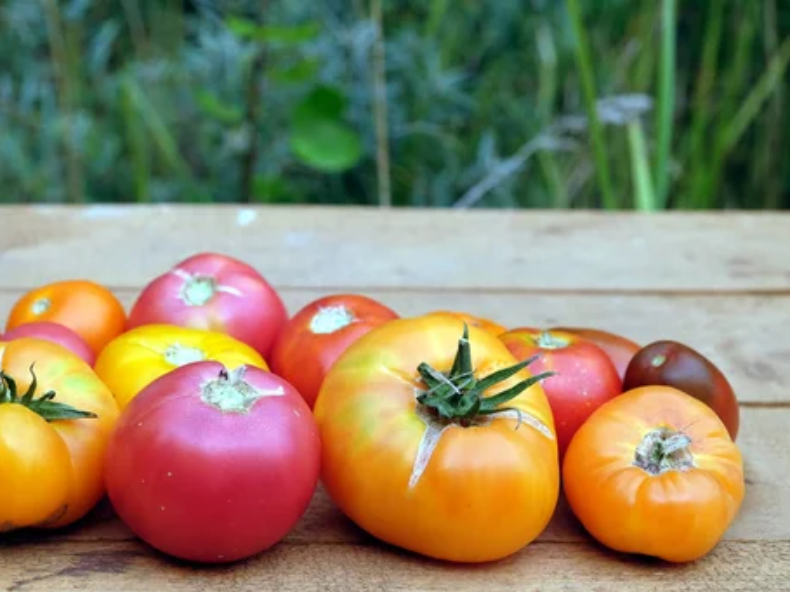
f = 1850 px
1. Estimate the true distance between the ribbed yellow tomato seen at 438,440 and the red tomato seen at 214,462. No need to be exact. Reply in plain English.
roughly 0.09 metres
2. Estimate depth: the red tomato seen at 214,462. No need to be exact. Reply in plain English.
It's about 0.69 metres away.
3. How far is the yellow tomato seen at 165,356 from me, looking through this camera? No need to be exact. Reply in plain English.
Maybe 0.78 metres.
